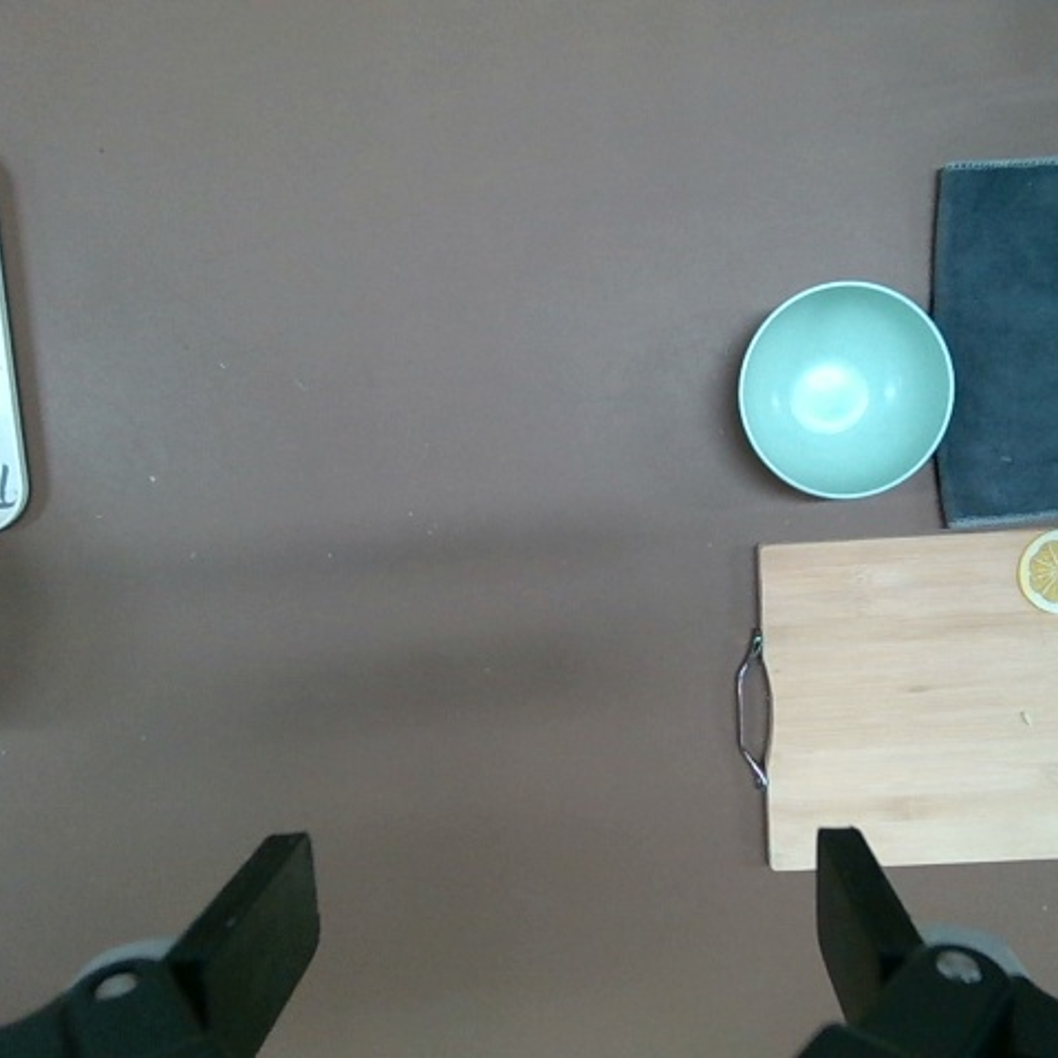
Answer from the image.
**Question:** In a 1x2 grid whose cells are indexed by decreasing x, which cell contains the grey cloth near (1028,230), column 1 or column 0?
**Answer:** column 0

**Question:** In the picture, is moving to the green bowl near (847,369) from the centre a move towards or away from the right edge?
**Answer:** towards

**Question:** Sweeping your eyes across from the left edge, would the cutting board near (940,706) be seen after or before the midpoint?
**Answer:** after

